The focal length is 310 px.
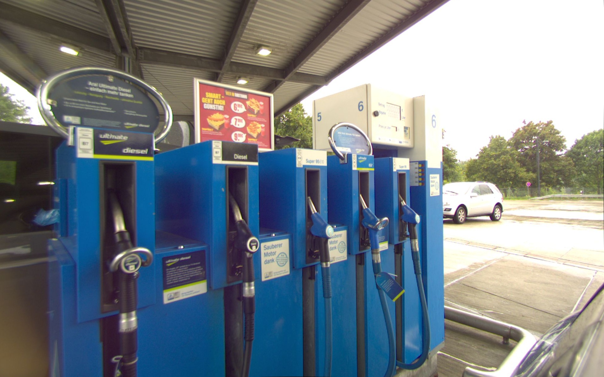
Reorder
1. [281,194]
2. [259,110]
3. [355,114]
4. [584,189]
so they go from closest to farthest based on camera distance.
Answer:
1. [259,110]
2. [355,114]
3. [281,194]
4. [584,189]

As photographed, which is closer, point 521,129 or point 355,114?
point 355,114

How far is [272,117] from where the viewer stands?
1.73m

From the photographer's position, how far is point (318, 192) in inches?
78.6

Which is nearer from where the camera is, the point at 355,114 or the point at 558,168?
the point at 355,114

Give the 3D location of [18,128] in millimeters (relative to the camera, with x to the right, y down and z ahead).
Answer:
(-1655, -320, 1851)

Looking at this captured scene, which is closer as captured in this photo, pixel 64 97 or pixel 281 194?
pixel 281 194

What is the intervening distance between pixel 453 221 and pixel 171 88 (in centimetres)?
1419

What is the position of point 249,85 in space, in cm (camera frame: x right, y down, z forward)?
(-24, -48, 156)

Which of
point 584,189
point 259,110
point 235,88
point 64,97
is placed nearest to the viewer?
point 235,88

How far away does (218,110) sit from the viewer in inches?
53.9

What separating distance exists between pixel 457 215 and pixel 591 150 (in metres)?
53.1

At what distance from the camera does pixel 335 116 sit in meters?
2.08

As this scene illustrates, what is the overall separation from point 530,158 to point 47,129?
69229mm

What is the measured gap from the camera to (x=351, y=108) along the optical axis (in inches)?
77.9

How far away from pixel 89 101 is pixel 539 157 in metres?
59.0

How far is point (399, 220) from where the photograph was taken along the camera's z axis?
13.4 metres

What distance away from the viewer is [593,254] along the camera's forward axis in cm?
675

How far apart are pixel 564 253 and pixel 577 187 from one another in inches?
2313

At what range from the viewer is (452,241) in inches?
344

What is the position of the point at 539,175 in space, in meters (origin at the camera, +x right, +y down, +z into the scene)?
(36.97, -1.45, 47.79)

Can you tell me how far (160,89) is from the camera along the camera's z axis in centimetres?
101

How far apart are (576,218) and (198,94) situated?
64.3ft
